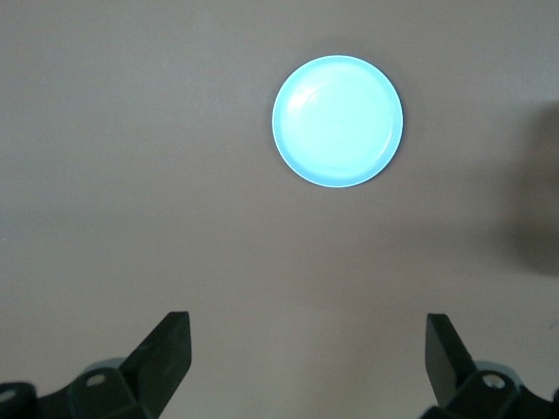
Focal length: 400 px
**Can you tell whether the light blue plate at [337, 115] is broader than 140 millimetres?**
Yes.

